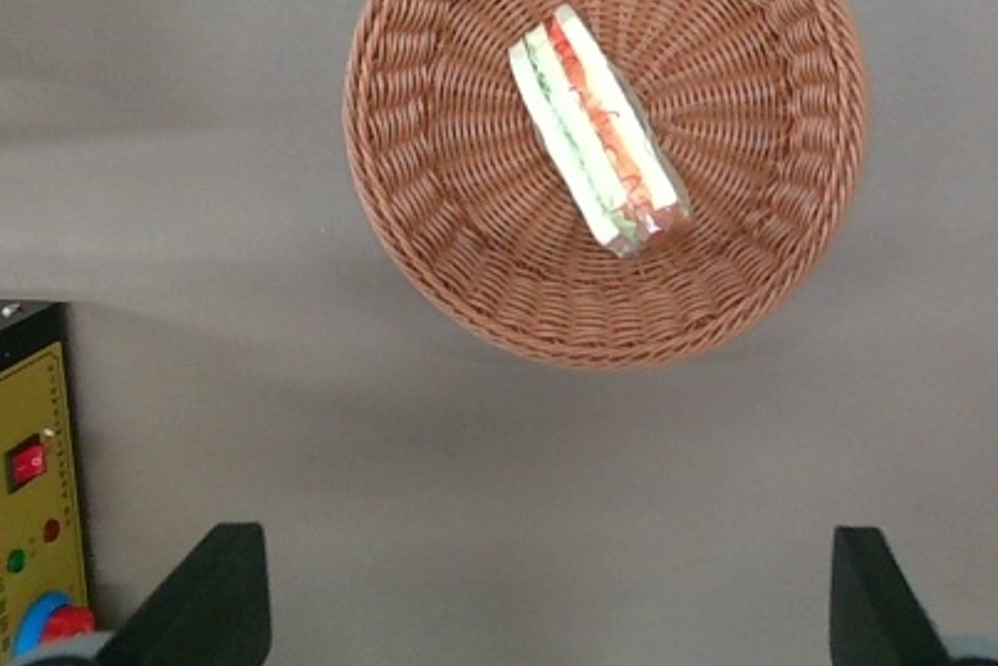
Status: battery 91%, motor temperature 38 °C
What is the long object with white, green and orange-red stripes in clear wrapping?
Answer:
It looks like a wrapped sandwich.
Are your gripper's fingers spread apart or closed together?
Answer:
Spread apart
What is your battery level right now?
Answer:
91%
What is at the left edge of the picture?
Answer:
It is a yellow and black control box with a red switch and buttons.
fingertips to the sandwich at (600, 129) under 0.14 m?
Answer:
no
